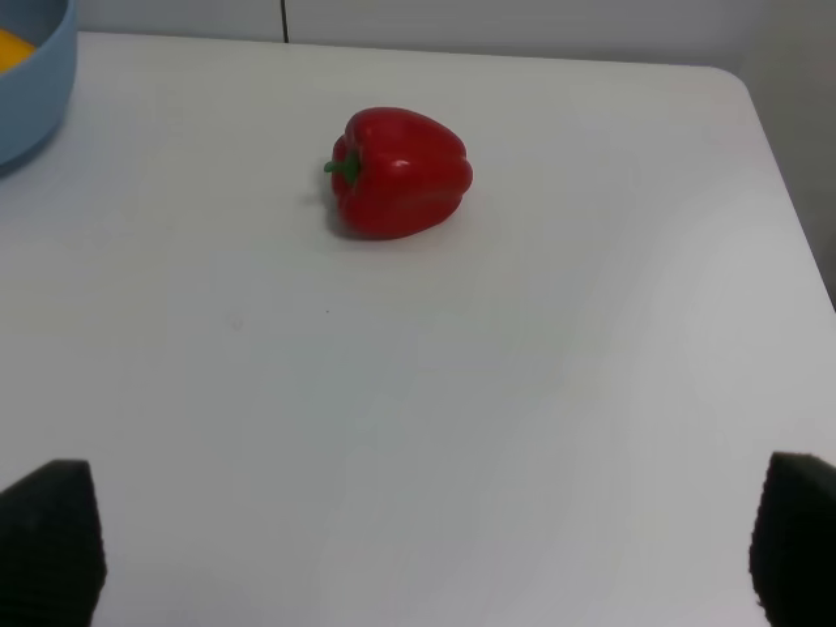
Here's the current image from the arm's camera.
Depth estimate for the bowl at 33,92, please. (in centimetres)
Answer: 49.8cm
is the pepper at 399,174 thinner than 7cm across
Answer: no
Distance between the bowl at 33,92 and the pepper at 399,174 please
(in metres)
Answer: 0.235m
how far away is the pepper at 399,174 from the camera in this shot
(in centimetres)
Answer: 48.8cm
